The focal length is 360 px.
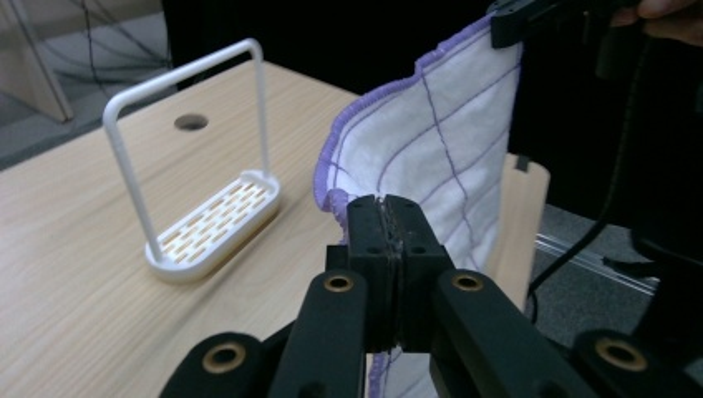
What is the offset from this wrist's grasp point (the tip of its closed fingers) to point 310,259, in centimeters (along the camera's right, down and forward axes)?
(-5.4, 5.8, 28.1)

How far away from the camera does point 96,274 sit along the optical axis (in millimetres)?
348

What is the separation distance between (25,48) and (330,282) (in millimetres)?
1796

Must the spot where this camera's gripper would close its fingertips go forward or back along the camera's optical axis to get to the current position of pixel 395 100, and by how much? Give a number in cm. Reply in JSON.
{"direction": "forward", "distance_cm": 9.3}

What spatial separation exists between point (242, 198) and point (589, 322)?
119.0 cm

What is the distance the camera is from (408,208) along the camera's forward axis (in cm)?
10.9

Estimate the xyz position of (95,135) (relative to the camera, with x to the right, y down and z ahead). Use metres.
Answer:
(-0.360, -0.090, 0.501)

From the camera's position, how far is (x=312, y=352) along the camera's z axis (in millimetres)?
54

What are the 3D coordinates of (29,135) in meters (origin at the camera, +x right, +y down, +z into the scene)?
(-1.274, -0.254, 1.410)

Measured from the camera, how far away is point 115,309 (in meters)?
0.326

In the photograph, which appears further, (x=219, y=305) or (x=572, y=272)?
(x=572, y=272)

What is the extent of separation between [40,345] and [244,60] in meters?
1.404

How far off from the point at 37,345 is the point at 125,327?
6.4 cm

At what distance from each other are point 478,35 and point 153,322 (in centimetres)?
35.0

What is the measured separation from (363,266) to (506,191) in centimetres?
50.1

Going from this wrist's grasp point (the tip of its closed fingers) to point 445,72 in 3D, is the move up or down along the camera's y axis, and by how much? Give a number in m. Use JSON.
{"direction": "up", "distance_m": 0.086}

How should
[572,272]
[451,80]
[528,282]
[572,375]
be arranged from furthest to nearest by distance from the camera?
[572,272]
[528,282]
[451,80]
[572,375]

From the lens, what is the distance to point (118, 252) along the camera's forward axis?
36.9 centimetres

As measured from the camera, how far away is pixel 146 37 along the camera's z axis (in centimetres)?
202.7

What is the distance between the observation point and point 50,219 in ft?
1.272

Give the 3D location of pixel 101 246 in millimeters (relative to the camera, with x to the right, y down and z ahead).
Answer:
(-260, 49, 372)

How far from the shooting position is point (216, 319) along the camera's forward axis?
33.2 cm

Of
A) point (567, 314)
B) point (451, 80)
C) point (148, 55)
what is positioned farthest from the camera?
point (148, 55)

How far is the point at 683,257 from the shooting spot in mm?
394

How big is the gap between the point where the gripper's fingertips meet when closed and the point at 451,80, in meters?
0.147

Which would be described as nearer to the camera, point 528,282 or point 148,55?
point 528,282

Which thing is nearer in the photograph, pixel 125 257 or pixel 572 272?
pixel 125 257
